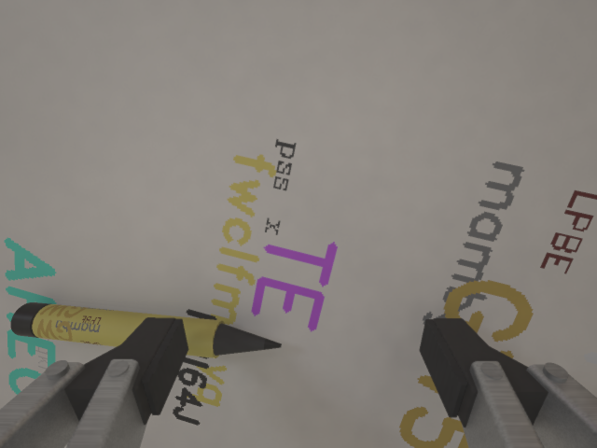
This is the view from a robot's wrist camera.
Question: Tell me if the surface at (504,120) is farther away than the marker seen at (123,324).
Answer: Nope.

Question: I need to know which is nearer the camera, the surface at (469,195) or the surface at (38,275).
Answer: surface at (469,195)

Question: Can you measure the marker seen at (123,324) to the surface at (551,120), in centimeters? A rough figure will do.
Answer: 15

